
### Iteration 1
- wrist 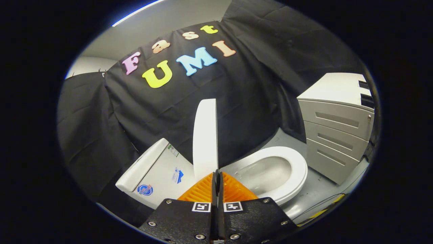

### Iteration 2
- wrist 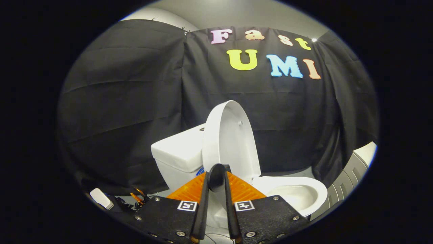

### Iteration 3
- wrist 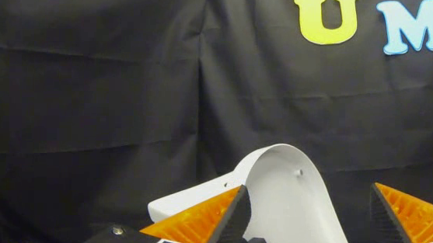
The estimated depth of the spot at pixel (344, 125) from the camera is 89.0 centimeters.
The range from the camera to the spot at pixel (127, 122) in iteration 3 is 88.5 centimeters.
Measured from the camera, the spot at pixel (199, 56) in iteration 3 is 108.5 centimeters away.
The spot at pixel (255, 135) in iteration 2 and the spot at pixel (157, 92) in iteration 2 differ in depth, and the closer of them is the spot at pixel (157, 92) in iteration 2.
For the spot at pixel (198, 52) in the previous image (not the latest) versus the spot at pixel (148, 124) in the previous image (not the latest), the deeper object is the spot at pixel (198, 52) in the previous image (not the latest).
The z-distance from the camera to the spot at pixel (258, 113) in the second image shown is 86.1 centimeters.
